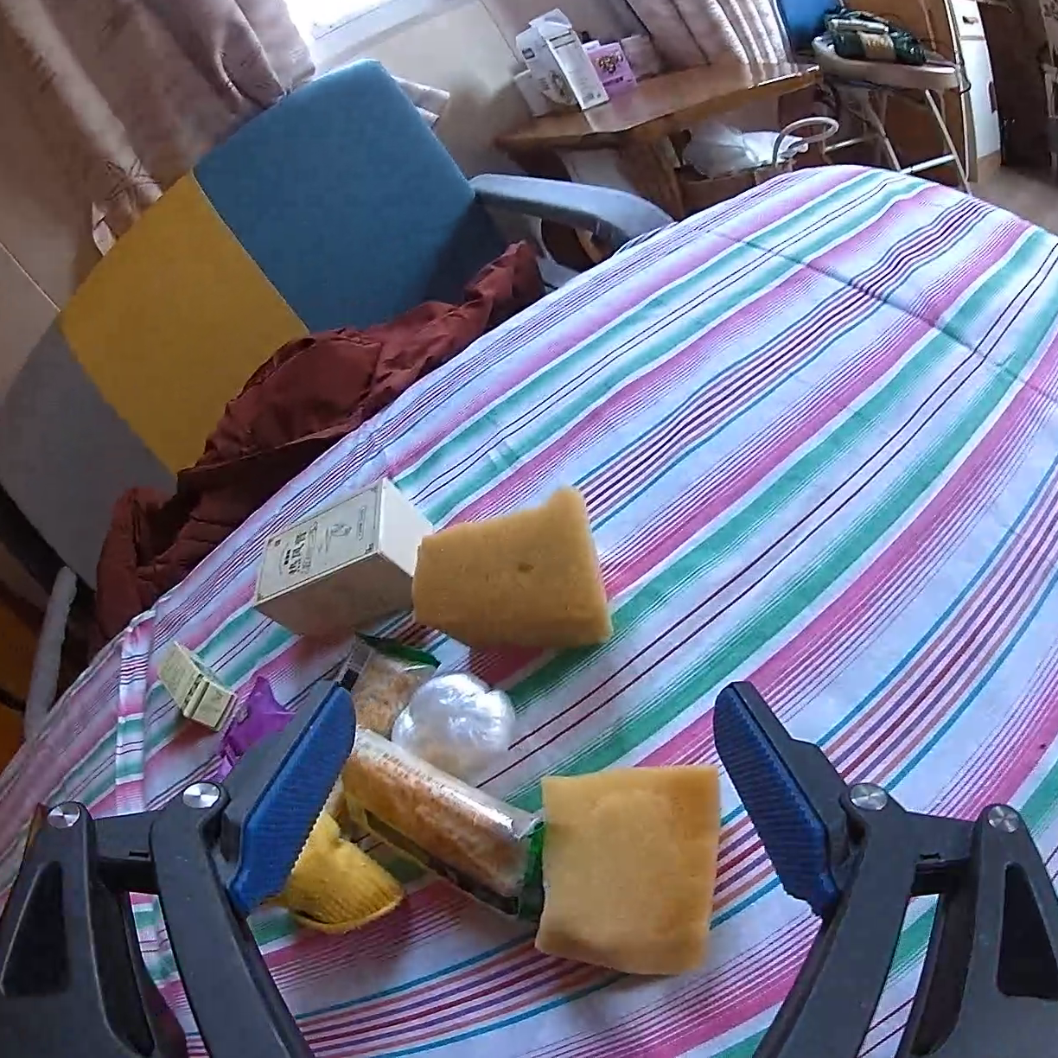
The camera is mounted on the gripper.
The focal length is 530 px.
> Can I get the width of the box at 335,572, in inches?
About 2.7 inches
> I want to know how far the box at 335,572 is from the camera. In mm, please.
About 260 millimetres
